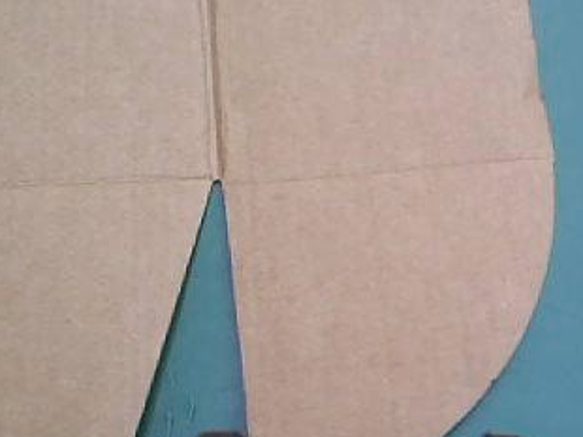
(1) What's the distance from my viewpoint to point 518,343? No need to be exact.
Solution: 25 cm
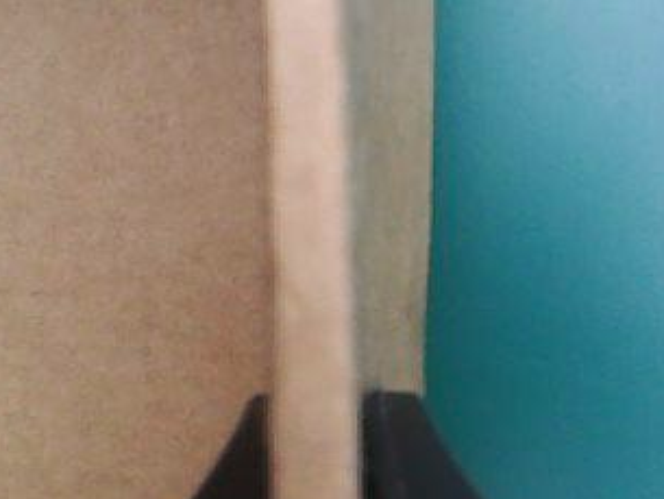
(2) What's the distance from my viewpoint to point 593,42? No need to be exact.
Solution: 20 cm
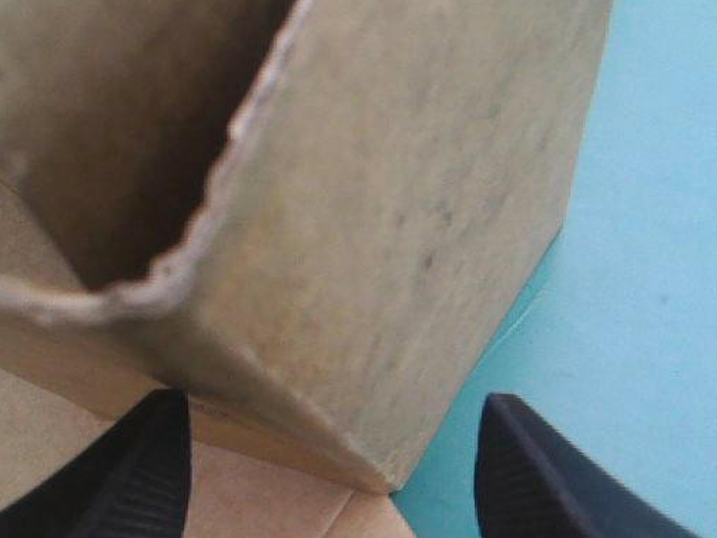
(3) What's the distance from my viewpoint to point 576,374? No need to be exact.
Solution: 22 cm
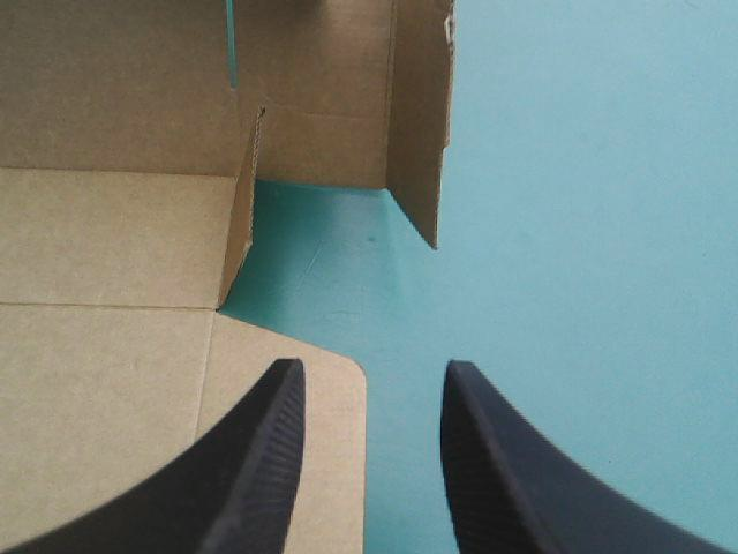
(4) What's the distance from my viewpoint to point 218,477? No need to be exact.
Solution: 8 cm
